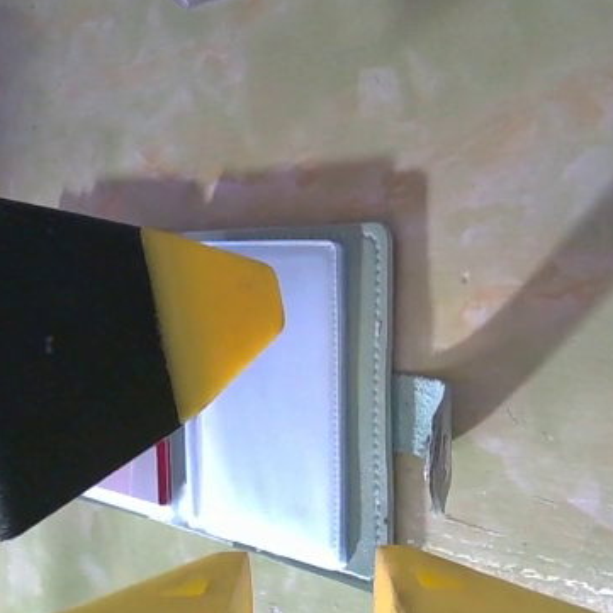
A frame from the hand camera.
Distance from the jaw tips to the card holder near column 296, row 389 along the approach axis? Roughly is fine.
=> 10 centimeters along the approach axis.
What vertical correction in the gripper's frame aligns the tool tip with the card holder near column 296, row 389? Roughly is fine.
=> Shift 3 centimeters down.
